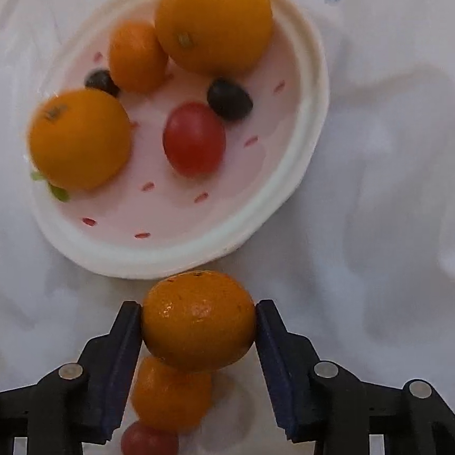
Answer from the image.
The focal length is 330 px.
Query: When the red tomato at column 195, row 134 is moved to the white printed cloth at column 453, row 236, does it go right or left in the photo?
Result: Right.
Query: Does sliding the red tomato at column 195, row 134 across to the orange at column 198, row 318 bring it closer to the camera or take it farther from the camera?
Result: Closer.
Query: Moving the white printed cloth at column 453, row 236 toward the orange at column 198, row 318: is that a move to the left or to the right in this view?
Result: Left.
